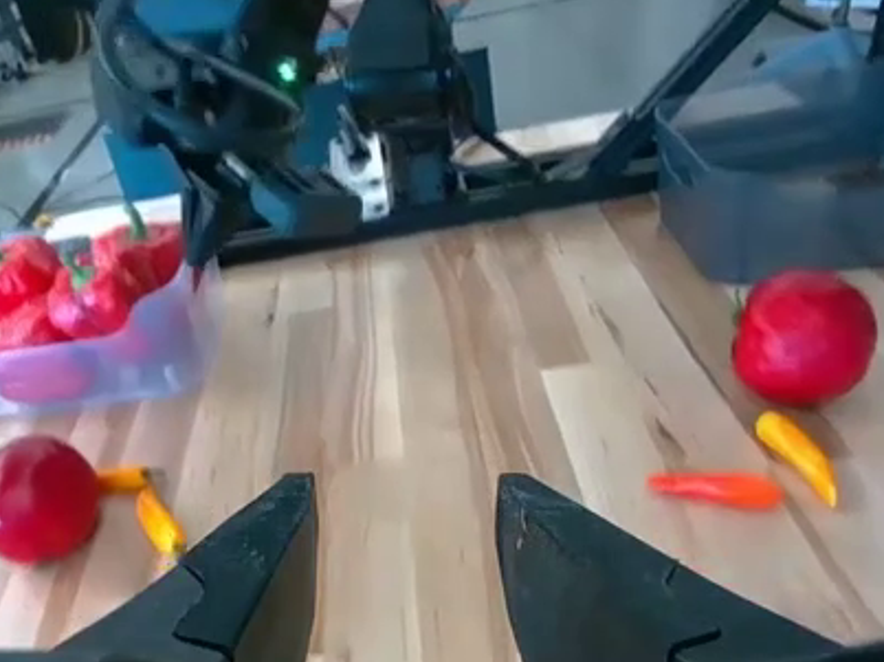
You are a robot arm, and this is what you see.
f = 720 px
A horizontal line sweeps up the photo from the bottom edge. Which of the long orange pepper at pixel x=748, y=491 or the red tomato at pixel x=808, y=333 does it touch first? the long orange pepper
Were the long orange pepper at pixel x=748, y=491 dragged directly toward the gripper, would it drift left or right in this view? left
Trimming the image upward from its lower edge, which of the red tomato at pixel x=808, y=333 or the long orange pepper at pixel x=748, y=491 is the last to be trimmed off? the red tomato
